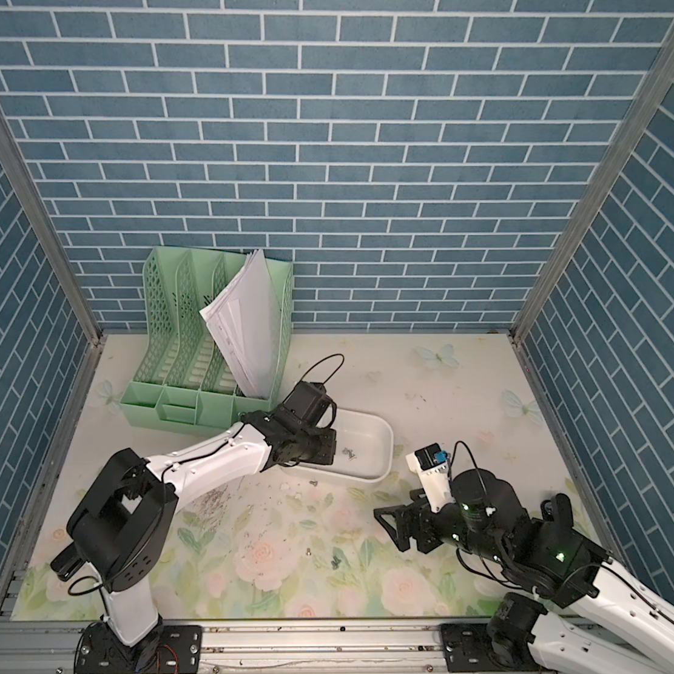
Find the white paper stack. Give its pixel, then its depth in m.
(246, 320), 0.931 m
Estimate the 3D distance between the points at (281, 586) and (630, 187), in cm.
101.8
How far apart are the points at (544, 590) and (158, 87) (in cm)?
96.8
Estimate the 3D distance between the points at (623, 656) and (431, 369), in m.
0.701
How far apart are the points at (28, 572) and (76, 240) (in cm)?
71.5
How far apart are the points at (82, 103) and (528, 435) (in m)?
1.158
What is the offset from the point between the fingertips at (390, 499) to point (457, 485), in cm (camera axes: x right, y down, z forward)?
4.8, -6.7, -16.9
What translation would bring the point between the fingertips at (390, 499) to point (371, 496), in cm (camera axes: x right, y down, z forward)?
0.3, 4.9, 19.2
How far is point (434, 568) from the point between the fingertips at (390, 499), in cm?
21.4
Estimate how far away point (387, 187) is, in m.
0.951
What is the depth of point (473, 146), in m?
0.888
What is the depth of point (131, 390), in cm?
101.8
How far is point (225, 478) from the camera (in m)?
0.575
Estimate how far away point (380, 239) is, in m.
1.047
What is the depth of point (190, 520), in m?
0.894
